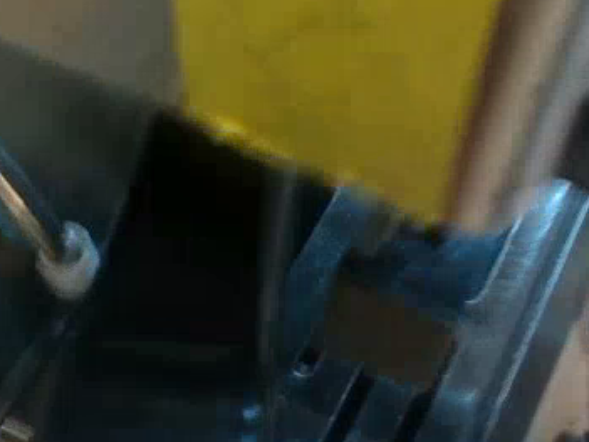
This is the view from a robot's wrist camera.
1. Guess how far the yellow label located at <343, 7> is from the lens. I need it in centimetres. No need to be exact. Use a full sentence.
The yellow label located at <343, 7> is at a depth of 8cm.
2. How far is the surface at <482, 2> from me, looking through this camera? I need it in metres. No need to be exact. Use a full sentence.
Measured from the camera, the surface at <482, 2> is 0.07m away.
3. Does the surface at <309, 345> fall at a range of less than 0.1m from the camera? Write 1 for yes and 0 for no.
0
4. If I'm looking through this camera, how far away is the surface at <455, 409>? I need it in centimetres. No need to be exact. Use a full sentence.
In this image, the depth of the surface at <455, 409> is roughly 26cm.
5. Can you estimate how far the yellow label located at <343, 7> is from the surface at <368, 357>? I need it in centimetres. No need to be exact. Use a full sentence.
distance from the surface at <368, 357> to the yellow label located at <343, 7> is roughly 20cm
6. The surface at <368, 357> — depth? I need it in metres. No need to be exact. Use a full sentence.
Looking through the camera, the surface at <368, 357> is about 0.27m away.
